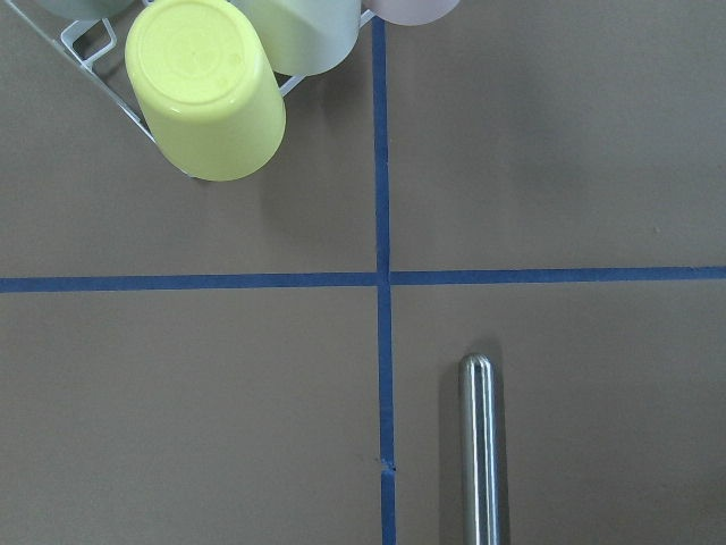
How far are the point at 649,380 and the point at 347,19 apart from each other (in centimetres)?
32.7

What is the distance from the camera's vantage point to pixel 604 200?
393 millimetres

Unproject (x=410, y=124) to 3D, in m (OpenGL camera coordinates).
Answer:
(0.034, 0.111, -0.386)

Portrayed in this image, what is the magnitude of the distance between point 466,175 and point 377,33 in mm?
123

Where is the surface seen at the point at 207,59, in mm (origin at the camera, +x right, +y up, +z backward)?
(-66, 91, -223)

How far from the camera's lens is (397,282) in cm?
38.2

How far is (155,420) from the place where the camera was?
37.0cm

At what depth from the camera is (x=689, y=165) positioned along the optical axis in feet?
1.30

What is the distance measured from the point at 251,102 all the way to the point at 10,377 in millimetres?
278

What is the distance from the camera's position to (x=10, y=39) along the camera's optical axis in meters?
0.37

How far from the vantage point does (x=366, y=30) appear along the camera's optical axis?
0.39 m

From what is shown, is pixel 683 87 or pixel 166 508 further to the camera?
pixel 683 87

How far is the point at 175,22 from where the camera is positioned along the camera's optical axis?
8.71 inches

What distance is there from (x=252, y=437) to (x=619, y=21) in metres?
0.41

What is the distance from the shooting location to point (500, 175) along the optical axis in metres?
0.39

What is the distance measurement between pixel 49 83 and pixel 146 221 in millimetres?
120

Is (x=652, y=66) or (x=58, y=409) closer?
(x=58, y=409)

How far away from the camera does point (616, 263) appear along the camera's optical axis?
0.39 m

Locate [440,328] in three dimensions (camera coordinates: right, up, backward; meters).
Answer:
(0.056, -0.039, -0.383)

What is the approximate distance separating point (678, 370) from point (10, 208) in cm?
49.7
